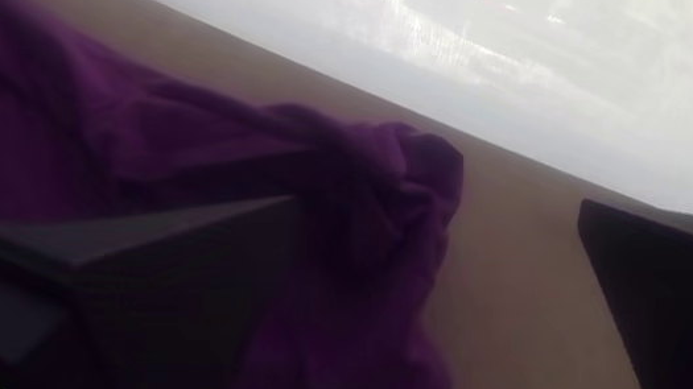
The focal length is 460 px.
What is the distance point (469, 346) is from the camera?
198mm

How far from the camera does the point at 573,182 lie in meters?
0.244

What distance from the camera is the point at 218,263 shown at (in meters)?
0.078

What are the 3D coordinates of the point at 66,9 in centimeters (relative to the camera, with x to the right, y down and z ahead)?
(-22.7, -12.3, 28.5)

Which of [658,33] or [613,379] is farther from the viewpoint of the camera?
[658,33]

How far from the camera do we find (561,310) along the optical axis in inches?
8.10

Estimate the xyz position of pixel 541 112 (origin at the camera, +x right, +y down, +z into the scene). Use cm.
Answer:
(23.2, -9.4, 49.9)

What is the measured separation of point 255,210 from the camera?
90 millimetres

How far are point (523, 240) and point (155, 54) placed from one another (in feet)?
0.818

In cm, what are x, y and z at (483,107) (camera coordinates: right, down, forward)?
(16.9, -10.6, 53.6)

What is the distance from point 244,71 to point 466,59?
31.4 centimetres

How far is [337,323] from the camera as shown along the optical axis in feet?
0.537

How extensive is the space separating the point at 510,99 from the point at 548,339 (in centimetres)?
37.4

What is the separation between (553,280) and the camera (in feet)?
0.702

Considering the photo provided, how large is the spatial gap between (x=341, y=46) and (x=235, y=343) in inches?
20.96

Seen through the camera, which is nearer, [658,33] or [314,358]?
[314,358]

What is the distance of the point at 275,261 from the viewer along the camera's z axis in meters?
0.100

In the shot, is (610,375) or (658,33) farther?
(658,33)

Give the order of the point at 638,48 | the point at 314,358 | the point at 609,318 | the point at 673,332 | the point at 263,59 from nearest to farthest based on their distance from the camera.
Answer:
the point at 673,332, the point at 314,358, the point at 609,318, the point at 263,59, the point at 638,48

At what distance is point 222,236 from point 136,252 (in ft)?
0.072

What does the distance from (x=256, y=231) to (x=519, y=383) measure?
0.158m

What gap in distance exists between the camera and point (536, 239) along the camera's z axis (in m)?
0.225

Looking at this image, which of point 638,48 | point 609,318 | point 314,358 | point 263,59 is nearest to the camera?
point 314,358
